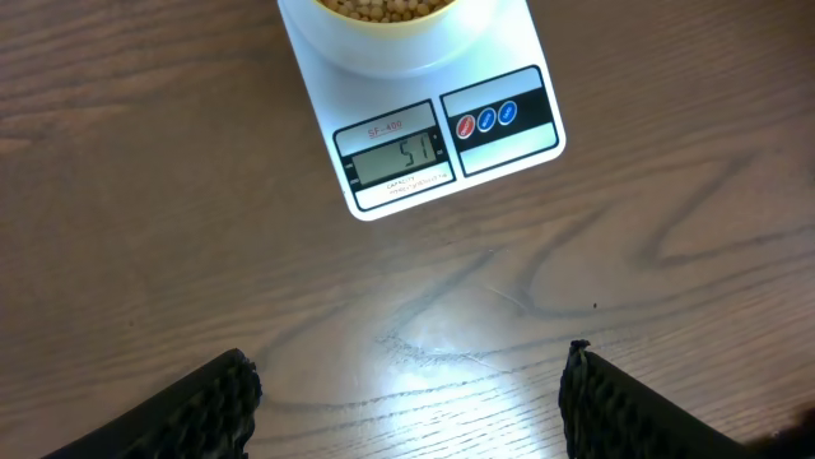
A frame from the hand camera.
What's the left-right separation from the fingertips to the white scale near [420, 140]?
0.7 cm right
